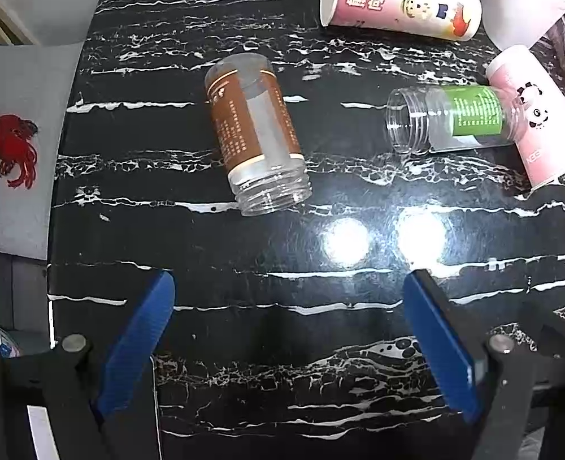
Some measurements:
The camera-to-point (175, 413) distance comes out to 27.2 centimeters.
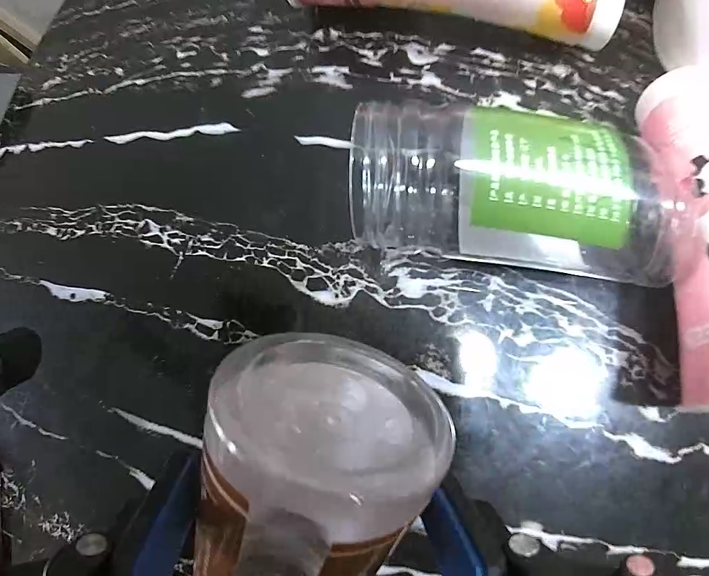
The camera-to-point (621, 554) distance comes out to 14.6 centimeters.
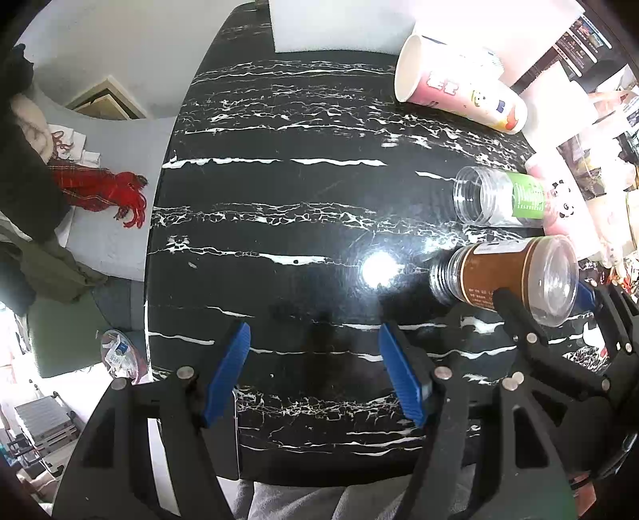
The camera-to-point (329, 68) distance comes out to 24.3 centimeters.
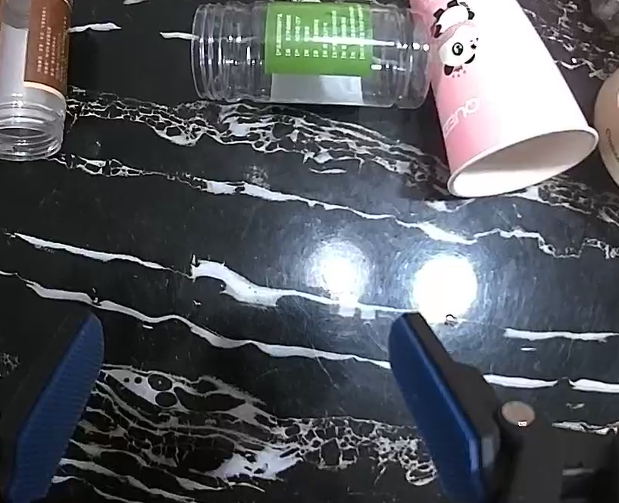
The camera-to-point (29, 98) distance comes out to 21.8 centimeters.
